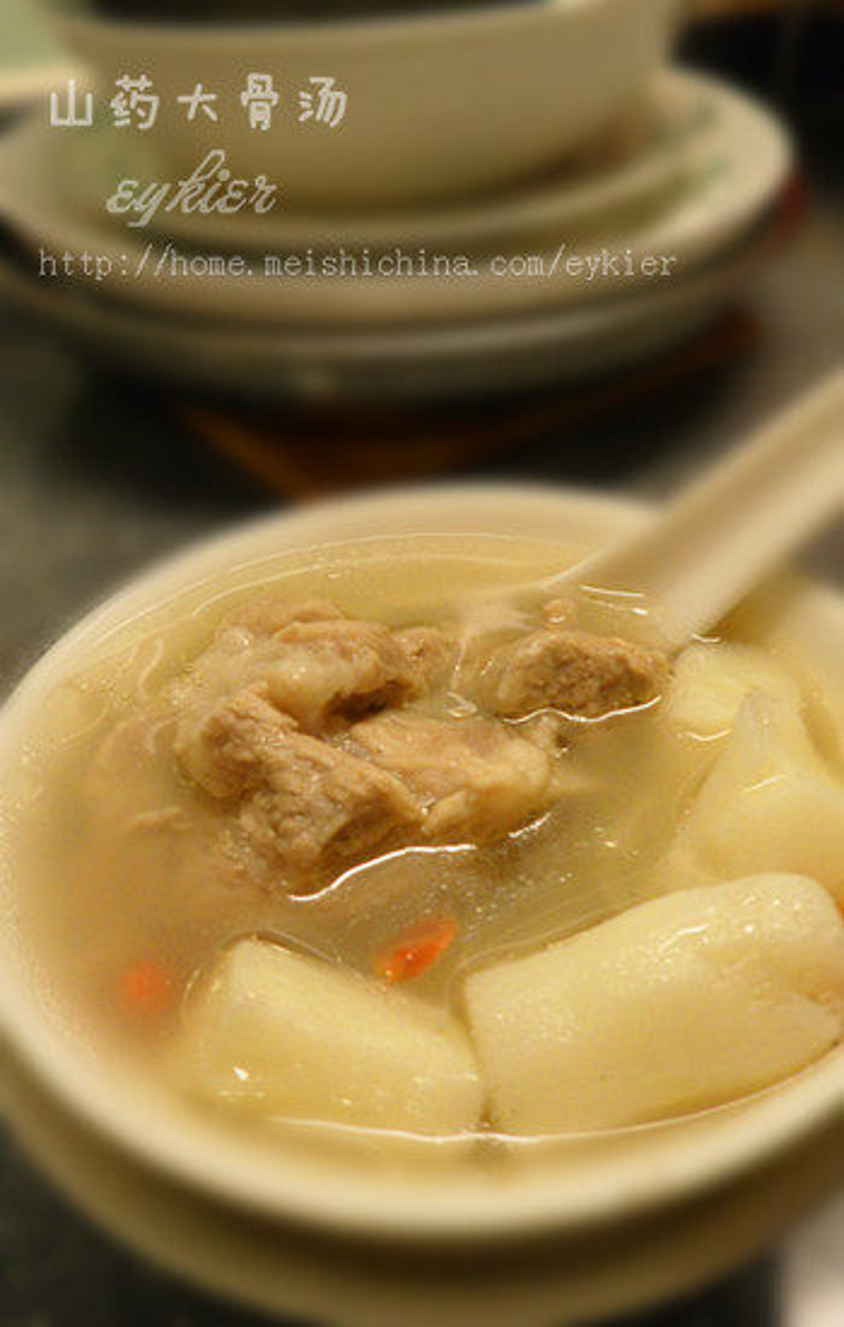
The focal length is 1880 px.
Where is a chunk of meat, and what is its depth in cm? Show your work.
Pixel: (314, 664)
Opposite edges: (196, 662), (447, 664)
Span in pixels = √((447 − 196)² + (664 − 662)²) = 251 px
Real span ≈ 3.7 cm
Depth = focal length × real span / span in pixels = 1880 × 3.7 / 251 = 27.7 cm
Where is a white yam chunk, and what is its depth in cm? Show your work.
Pixel: (326, 1045)
Opposite edges: (191, 1009), (481, 1091)
Span in pixels = √((481 − 191)² + (1091 − 1009)²) = 301 px
Real span ≈ 4.0 cm
Depth = focal length × real span / span in pixels = 1880 × 4.0 / 301 = 25.0 cm
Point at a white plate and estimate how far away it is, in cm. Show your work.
Pixel: (469, 223)
Opposite edges: (78, 208), (705, 155)
Span in pixels = √((705 − 78)² + (208 − 155)²) = 629 px
Real span ≈ 13.1 cm
Depth = focal length × real span / span in pixels = 1880 × 13.1 / 629 = 39.2 cm
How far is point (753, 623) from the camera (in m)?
0.305
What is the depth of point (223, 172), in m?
0.362
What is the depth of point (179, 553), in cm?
29.4
